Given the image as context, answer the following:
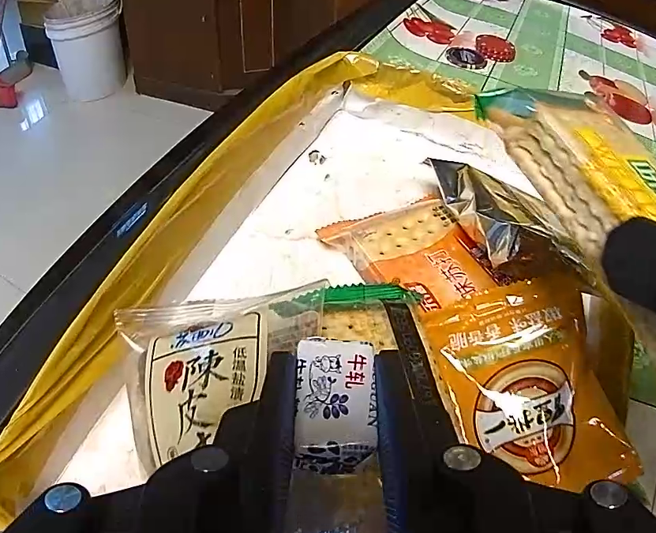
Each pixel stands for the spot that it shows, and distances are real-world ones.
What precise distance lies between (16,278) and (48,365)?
48.53 inches

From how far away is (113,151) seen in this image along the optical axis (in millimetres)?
1459

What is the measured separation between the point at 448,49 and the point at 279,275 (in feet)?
0.941

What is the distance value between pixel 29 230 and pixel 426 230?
4.490ft

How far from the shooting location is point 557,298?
0.536ft

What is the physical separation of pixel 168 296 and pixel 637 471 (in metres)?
0.191

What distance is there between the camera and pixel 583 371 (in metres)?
0.149

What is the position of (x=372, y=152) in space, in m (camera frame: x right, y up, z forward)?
(0.026, 0.067, 0.281)

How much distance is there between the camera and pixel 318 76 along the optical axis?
25.8 centimetres

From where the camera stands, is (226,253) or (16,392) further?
(226,253)

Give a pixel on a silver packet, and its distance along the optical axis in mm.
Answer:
(484, 204), 205 mm

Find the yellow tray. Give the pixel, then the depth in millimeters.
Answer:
(168, 243), 188 millimeters

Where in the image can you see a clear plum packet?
(200, 369)

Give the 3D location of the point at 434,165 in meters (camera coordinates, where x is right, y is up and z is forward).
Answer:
(0.054, 0.051, 0.240)

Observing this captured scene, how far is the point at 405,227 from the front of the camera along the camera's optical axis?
0.733 ft

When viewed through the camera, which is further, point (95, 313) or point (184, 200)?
point (184, 200)

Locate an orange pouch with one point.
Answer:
[523, 393]

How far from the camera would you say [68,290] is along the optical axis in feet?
0.693

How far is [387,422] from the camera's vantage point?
0.092 m

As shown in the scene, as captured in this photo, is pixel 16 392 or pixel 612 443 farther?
pixel 16 392

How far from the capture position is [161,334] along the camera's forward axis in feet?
0.507

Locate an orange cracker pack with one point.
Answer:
[413, 251]
